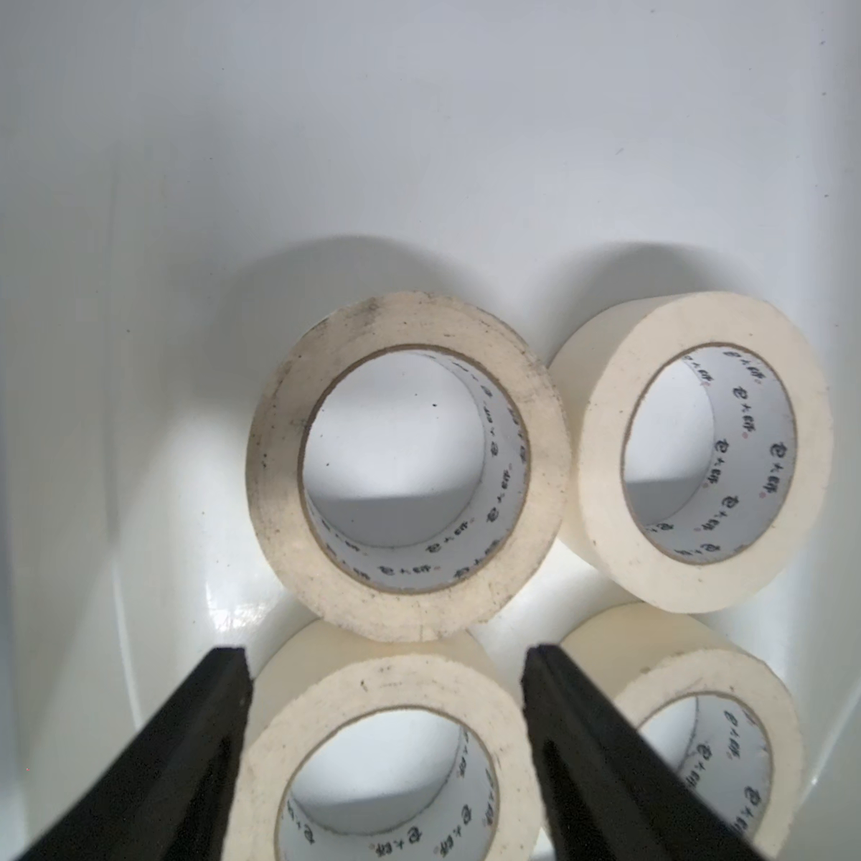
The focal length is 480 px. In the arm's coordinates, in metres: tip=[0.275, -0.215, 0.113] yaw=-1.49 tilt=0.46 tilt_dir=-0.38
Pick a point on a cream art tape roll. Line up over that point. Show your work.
Cream art tape roll: pixel (695, 560)
Where the gripper would land: (342, 549)
Gap right in the image: about 0.136 m
Gap up in the image: about -0.012 m
Image right, in the arm's axes = (cos(yaw), sin(yaw)) = (cos(-1.49), sin(-1.49)) = (0.081, -0.997)
Image up, in the arm's axes = (-sin(yaw), cos(yaw)) = (0.997, 0.081)
Move = gap right * image right + gap up * image up = 0.136 * (0.081, -0.997) + (-0.012) * (0.997, 0.081) = (-0.001, -0.137) m
Target = tip + move = (0.275, -0.215) + (-0.001, -0.137) = (0.274, -0.352) m
Length of the move = sqrt((-0.001)^2 + (-0.137)^2) = 0.137 m
Already lined up (within 0.02 m)? 0.137 >= 0.02, so no
